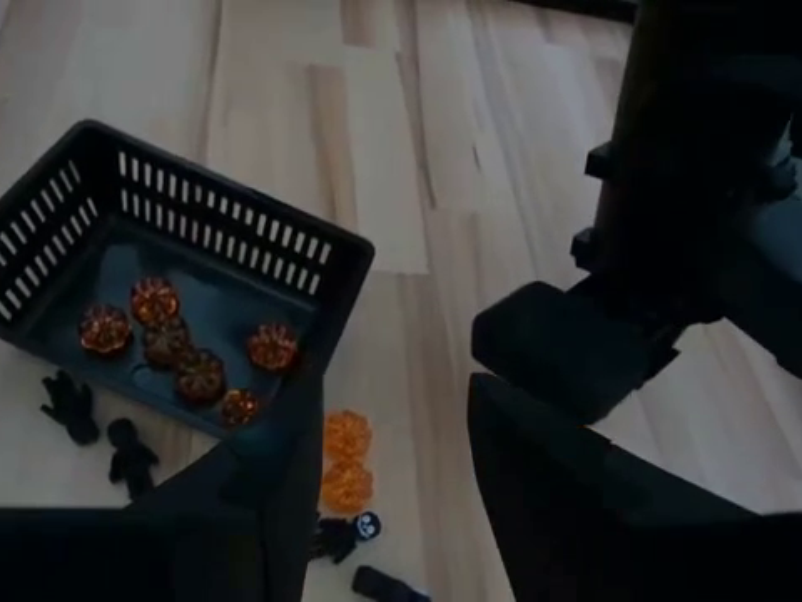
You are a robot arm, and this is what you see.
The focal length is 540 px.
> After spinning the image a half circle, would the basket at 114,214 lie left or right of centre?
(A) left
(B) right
B
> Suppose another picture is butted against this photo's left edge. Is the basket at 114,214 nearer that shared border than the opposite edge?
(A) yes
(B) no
A
